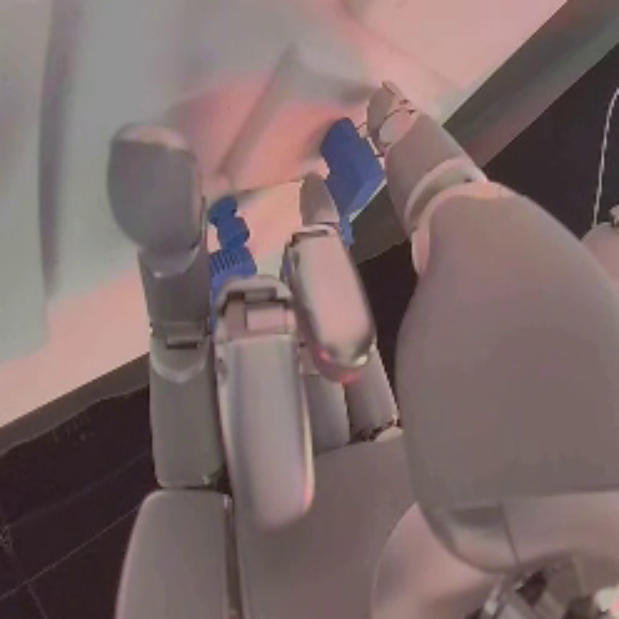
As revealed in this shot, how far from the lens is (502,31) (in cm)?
12.2

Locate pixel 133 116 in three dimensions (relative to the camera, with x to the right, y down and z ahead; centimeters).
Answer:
(-4.7, -3.6, 7.7)

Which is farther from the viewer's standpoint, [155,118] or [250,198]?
[250,198]

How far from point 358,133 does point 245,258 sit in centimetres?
6.2

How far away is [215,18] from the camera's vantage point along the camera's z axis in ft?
0.219

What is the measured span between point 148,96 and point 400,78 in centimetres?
10.1

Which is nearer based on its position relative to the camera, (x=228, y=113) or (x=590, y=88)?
(x=228, y=113)

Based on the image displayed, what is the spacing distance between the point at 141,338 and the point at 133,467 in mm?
619

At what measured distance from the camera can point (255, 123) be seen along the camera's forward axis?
0.104m

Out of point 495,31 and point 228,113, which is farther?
point 495,31

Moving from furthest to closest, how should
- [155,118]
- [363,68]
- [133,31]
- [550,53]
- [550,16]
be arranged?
[550,53] → [550,16] → [363,68] → [155,118] → [133,31]

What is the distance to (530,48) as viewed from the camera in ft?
0.570

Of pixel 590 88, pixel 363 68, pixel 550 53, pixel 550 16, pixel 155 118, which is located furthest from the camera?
pixel 590 88

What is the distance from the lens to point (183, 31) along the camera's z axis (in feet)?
0.214

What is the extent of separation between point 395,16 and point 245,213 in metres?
0.102

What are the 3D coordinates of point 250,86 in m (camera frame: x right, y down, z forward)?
(-0.020, -0.052, 0.092)

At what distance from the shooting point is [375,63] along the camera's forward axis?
0.109 meters

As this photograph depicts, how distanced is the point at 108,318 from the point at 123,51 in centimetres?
12.4

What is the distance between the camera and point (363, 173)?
0.385 feet

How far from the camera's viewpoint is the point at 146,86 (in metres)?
0.072

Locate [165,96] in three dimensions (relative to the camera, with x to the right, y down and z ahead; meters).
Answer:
(-0.039, -0.041, 0.078)

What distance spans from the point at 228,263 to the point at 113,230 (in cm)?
4.8

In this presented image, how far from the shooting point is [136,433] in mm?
720
